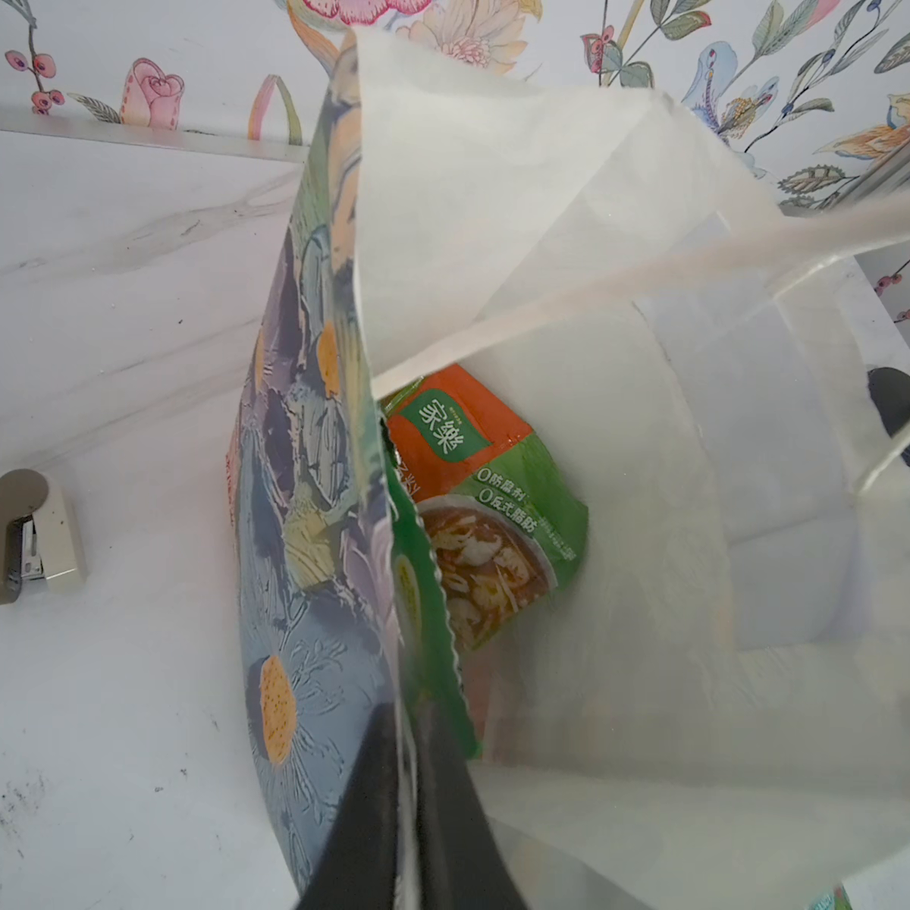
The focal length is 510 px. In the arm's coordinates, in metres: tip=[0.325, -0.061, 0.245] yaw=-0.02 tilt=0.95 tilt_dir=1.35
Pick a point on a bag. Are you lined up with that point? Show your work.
Bag: pixel (477, 158)
Going straight down, the gripper lands at: (297, 719)
Gap right in the picture: about 0.016 m
Gap up in the picture: about 0.131 m
Picture right, in the arm's axes = (cos(yaw), sin(yaw)) = (cos(-0.02), sin(-0.02)) = (1.000, -0.020)
Picture up, in the arm's axes = (-sin(yaw), cos(yaw)) = (0.020, 1.000)
Move = gap right * picture right + gap up * picture up = 0.016 * (1.000, -0.020) + 0.131 * (0.020, 1.000) = (0.019, 0.131) m
Goal = tip + move = (0.325, -0.061) + (0.019, 0.131) = (0.344, 0.070) m
Distance to move = sqrt(0.019^2 + 0.131^2) = 0.132 m
Lined up (within 0.02 m)? 0.132 >= 0.02, so no
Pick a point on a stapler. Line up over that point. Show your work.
Stapler: pixel (34, 538)
Going straight down, the gripper lands at: (297, 719)
Gap right in the picture: about -0.151 m
Gap up in the picture: about 0.085 m
Picture right, in the arm's axes = (cos(yaw), sin(yaw)) = (cos(-0.02), sin(-0.02)) = (1.000, -0.020)
Picture up, in the arm's axes = (-sin(yaw), cos(yaw)) = (0.020, 1.000)
Move = gap right * picture right + gap up * picture up = -0.151 * (1.000, -0.020) + 0.085 * (0.020, 1.000) = (-0.149, 0.088) m
Goal = tip + move = (0.325, -0.061) + (-0.149, 0.088) = (0.176, 0.027) m
Distance to move = sqrt((-0.149)^2 + 0.088^2) = 0.173 m
Lined up before the move (within 0.02 m)? 0.173 >= 0.02, so no
